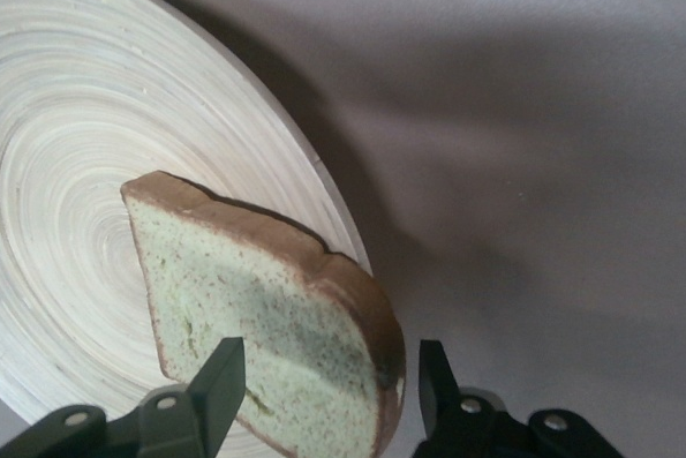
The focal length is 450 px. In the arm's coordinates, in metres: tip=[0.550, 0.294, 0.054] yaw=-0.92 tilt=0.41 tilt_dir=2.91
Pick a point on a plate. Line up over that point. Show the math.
Plate: at (113, 90)
Where the gripper would land: (334, 361)
Offset right in the image ~ -0.110 m
Offset up in the image ~ 0.090 m
Image right, in the arm's axes = (cos(yaw), sin(yaw)) = (cos(-0.92), sin(-0.92)) = (0.606, -0.796)
Image up, in the arm's axes = (-sin(yaw), cos(yaw)) = (0.796, 0.606)
Move = offset right * image right + offset up * image up = -0.110 * (0.606, -0.796) + 0.090 * (0.796, 0.606) = (0.005, 0.142) m
Target = tip + move = (0.550, 0.294) + (0.005, 0.142) = (0.555, 0.436) m
Length of the move = sqrt(0.005**2 + 0.142**2) = 0.142 m
Lined up before moving (within 0.02 m)? 0.142 >= 0.02, so no
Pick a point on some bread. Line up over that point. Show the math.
Bread: at (228, 269)
Where the gripper would land: (334, 361)
Offset right in the image ~ -0.047 m
Offset up in the image ~ 0.026 m
Image right, in the arm's axes = (cos(yaw), sin(yaw)) = (cos(-0.92), sin(-0.92)) = (0.606, -0.796)
Image up, in the arm's axes = (-sin(yaw), cos(yaw)) = (0.796, 0.606)
Move = offset right * image right + offset up * image up = -0.047 * (0.606, -0.796) + 0.026 * (0.796, 0.606) = (-0.008, 0.053) m
Target = tip + move = (0.550, 0.294) + (-0.008, 0.053) = (0.542, 0.347) m
Length of the move = sqrt((-0.008)**2 + 0.053**2) = 0.054 m
Lined up before moving (within 0.02 m)? 0.054 >= 0.02, so no
